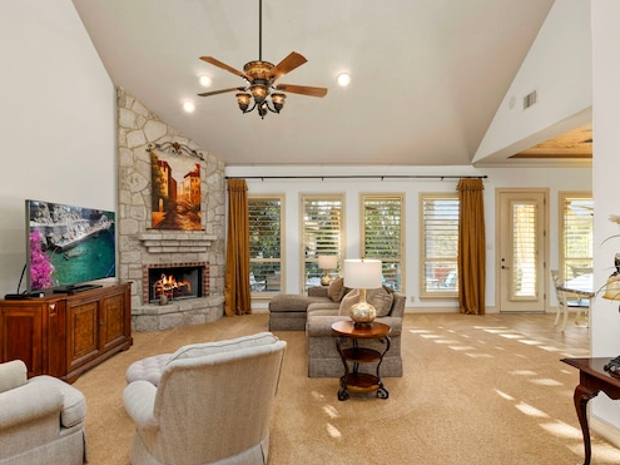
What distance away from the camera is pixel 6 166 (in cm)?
351

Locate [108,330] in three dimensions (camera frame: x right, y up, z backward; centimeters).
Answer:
(-233, -113, -415)

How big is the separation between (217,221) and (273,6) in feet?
11.6

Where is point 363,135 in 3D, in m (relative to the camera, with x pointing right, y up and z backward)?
(0.90, 1.60, -6.15)

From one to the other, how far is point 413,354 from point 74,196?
15.0 ft

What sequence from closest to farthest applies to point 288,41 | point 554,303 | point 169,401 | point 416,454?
1. point 169,401
2. point 416,454
3. point 288,41
4. point 554,303

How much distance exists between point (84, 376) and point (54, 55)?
11.6 feet

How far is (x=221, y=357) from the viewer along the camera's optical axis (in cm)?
169

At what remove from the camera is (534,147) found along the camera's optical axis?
5.88 metres

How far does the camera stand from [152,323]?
542 cm

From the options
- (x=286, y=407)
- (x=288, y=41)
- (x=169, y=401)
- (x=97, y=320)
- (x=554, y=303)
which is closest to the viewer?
(x=169, y=401)

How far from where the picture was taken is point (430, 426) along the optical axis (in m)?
2.67

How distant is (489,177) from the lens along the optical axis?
6.84 meters

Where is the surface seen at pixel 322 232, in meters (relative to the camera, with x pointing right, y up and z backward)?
(0.24, -0.01, -6.88)

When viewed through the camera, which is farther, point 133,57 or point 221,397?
point 133,57

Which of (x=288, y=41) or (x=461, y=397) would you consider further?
(x=288, y=41)

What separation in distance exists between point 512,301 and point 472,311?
0.81 meters

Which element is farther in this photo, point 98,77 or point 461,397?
point 98,77

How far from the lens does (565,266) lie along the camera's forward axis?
6678mm

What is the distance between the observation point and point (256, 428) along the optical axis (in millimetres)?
1979

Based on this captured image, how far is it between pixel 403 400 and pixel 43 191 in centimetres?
427

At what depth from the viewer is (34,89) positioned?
12.6ft

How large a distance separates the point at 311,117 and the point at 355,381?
4092 mm
